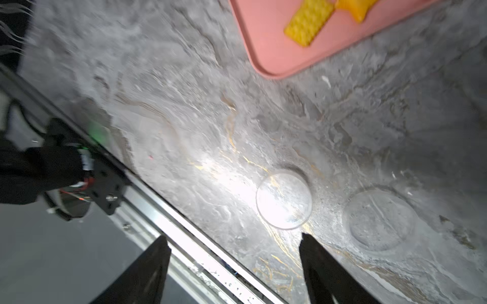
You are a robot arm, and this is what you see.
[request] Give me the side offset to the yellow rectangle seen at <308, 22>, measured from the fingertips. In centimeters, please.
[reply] Right: 7.6 centimeters
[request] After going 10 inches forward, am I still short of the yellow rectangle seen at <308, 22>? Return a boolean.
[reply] False
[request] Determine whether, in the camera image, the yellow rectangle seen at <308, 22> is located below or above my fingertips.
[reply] Above
